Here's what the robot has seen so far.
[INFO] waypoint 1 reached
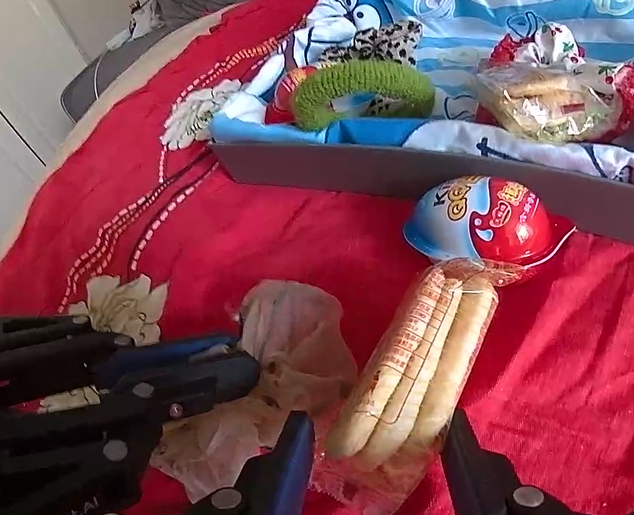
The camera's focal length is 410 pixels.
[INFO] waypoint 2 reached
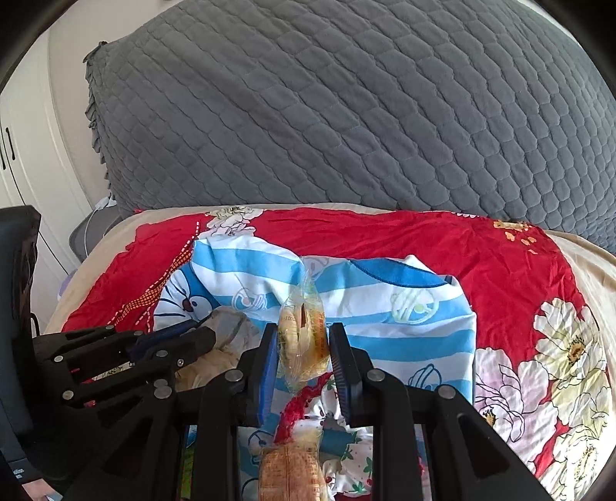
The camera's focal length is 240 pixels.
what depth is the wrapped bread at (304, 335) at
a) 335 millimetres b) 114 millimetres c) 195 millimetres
b
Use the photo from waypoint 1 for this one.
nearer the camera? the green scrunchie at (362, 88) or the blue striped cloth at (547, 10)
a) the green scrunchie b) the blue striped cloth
a
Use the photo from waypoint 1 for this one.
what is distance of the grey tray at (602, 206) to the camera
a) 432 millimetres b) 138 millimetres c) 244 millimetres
b
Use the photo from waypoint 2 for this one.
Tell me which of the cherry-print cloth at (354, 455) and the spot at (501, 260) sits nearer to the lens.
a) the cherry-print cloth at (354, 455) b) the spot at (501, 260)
a
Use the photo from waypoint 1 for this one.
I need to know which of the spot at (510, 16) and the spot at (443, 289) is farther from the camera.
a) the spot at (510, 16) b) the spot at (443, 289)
a
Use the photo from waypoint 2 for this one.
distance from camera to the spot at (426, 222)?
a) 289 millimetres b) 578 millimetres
a
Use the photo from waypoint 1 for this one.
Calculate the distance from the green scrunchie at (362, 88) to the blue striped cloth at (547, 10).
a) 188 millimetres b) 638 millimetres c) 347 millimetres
a
